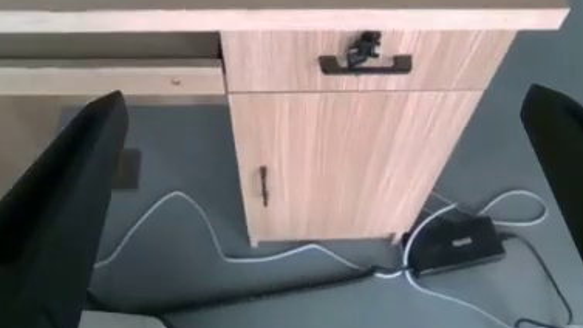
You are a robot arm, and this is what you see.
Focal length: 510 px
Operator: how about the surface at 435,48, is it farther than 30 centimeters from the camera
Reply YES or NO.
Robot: YES
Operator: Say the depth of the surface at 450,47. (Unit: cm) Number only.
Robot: 55.2
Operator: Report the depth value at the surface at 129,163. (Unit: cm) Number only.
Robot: 116.7
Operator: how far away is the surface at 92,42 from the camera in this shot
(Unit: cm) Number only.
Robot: 57.8
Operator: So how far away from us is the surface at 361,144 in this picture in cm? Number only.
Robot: 72.4
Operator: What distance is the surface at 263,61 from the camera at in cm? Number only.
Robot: 56.9
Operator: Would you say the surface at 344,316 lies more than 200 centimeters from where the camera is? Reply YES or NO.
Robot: NO
